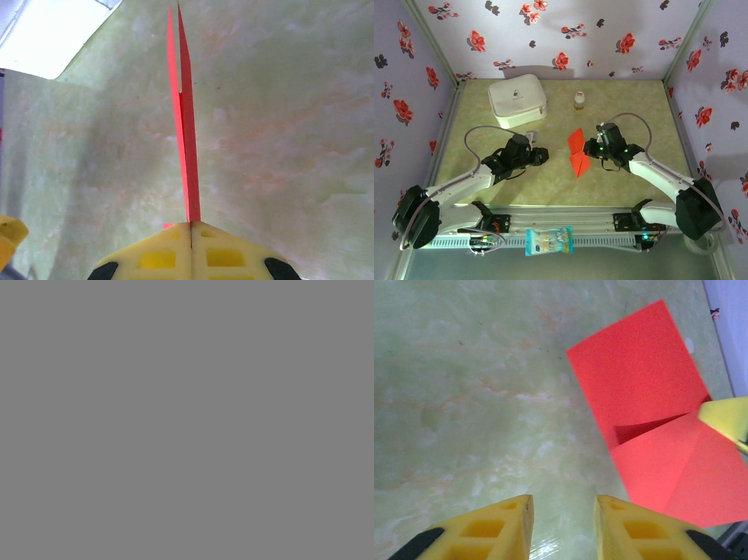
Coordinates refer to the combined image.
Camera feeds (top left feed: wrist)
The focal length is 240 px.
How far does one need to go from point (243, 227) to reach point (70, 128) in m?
0.302

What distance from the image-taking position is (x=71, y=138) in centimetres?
36.8

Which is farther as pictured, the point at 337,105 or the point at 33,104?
the point at 33,104

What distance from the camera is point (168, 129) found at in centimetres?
24.9

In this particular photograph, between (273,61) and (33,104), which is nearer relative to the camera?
(273,61)

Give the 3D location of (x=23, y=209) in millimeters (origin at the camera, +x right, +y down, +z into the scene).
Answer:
(-328, 140, 470)

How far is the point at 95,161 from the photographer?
1.069 feet

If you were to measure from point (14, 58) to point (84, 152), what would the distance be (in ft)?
0.550

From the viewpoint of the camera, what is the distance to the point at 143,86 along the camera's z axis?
0.903 feet

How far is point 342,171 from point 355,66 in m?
0.070

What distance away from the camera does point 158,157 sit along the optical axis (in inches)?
10.07

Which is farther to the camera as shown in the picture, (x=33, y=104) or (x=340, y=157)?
(x=33, y=104)

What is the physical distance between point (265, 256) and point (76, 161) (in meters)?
0.346

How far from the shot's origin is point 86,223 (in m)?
0.333

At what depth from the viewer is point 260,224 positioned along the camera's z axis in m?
0.187

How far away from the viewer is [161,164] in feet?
0.829

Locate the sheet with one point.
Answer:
[185,146]

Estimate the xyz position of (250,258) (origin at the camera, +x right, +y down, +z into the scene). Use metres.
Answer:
(0.017, 0.032, 0.064)
